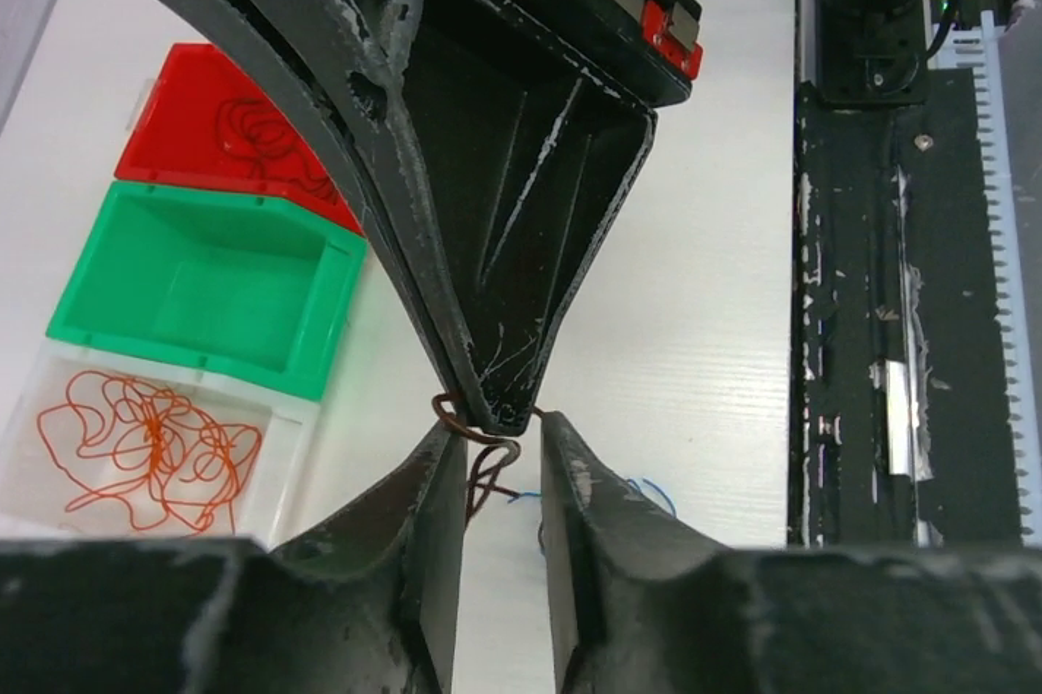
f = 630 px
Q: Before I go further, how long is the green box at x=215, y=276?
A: ~7.2 inches
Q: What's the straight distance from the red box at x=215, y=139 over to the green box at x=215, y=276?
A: ~4.6 inches
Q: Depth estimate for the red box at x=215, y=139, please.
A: ~20.4 inches
